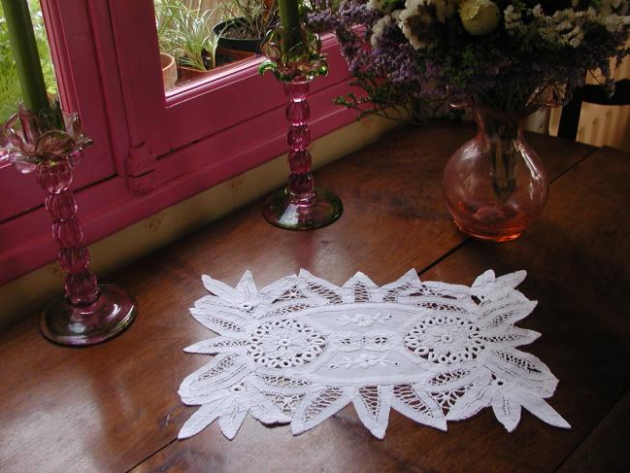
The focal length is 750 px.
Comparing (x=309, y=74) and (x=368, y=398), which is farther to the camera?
(x=309, y=74)

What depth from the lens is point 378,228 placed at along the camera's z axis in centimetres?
129

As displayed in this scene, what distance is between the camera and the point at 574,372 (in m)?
0.96

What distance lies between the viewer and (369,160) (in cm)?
154

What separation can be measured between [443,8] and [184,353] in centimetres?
56

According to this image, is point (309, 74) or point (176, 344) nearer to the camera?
point (176, 344)

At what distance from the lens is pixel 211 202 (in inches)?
52.3

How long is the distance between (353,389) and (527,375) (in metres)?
0.22

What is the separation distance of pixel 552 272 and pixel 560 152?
0.46 meters

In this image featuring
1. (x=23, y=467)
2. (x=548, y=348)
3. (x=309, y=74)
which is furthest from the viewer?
(x=309, y=74)

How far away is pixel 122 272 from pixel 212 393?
346 mm

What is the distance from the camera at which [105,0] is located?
3.46 ft

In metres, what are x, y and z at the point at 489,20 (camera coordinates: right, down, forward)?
(0.22, -0.27, 0.93)

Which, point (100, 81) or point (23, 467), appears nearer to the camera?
point (23, 467)

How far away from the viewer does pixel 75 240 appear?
101 cm

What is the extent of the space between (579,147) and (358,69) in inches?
24.8

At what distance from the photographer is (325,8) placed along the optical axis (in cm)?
127

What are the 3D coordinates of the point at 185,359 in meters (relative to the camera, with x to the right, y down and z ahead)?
(-0.17, 0.16, 0.99)

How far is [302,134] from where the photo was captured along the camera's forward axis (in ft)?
4.20

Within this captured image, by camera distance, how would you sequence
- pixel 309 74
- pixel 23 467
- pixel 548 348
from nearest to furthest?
pixel 23 467 < pixel 548 348 < pixel 309 74

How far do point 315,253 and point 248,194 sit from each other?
24 cm

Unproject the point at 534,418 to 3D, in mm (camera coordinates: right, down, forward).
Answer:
(260, 215, 891)

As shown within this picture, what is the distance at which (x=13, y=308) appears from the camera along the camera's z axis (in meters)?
1.10
